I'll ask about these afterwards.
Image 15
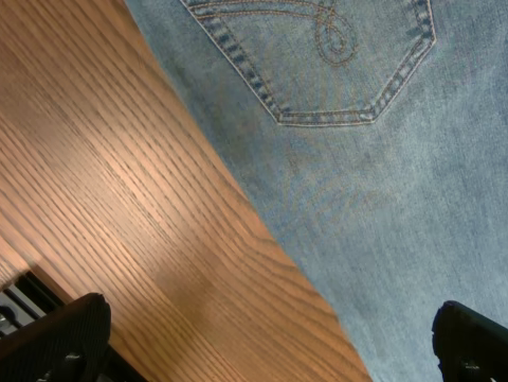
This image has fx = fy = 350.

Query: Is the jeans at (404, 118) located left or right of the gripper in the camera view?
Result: right
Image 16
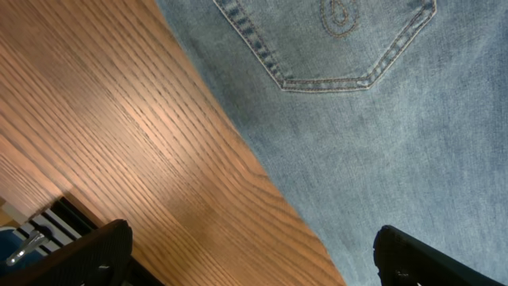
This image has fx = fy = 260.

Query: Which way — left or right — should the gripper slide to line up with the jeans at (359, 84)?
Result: right
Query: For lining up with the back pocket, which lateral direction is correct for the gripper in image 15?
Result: right
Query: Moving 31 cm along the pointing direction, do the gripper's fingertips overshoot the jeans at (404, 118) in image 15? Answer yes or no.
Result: yes
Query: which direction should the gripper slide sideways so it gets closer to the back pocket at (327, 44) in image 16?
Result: right
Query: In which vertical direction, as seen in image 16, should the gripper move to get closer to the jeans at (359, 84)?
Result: up
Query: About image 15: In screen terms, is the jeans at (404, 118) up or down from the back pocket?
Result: down
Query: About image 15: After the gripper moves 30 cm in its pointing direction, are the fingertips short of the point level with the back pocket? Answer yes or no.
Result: no
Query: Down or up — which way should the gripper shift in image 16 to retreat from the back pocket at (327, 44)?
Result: down
